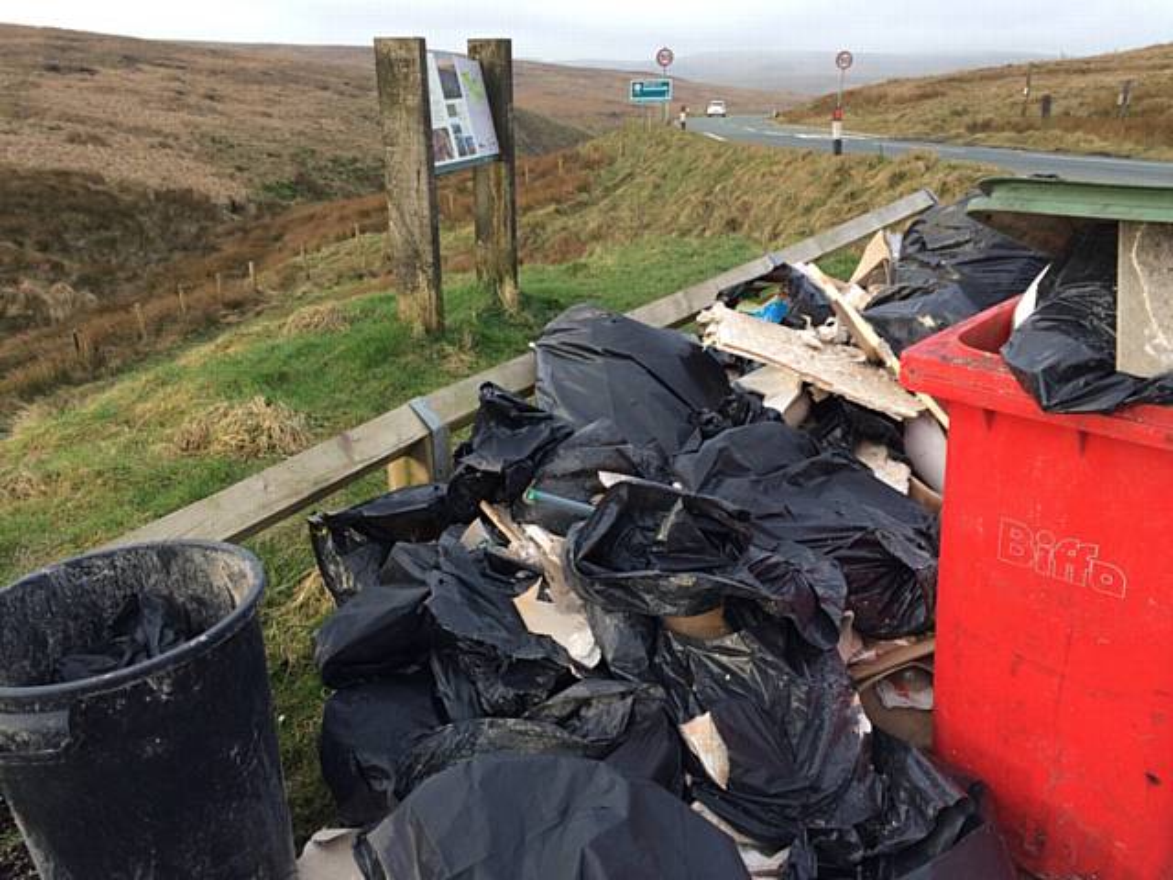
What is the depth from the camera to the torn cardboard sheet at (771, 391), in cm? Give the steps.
Edges: (745, 373), (806, 418)
Actual span parallel to the image plane ≈ 30.0 cm
Apparent span = √((806 − 745)² + (418 − 373)²) = 76 px
Focal length ≈ 910 px
Depth = focal length × actual span ÷ apparent span = 910 × 30.0 ÷ 76 = 359.2 cm
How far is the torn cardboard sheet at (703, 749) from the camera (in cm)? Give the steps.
Edges: (689, 719), (726, 788)
Actual span parallel to the image plane ≈ 18.7 cm
Apparent span = √((726 − 689)² + (788 − 719)²) = 78 px
Depth = focal length × actual span ÷ apparent span = 910 × 18.7 ÷ 78 = 218.2 cm
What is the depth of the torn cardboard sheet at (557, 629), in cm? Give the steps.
Edges: (517, 596), (601, 658)
Actual span parallel to the image plane ≈ 29.0 cm
Apparent span = √((601 − 517)² + (658 − 596)²) = 104 px
Depth = focal length × actual span ÷ apparent span = 910 × 29.0 ÷ 104 = 253.8 cm
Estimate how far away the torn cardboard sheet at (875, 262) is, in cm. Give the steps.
Edges: (891, 232), (864, 286)
Actual span parallel to the image plane ≈ 36.3 cm
Apparent span = √((891 − 864)² + (286 − 232)²) = 60 px
Depth = focal length × actual span ÷ apparent span = 910 × 36.3 ÷ 60 = 550.5 cm
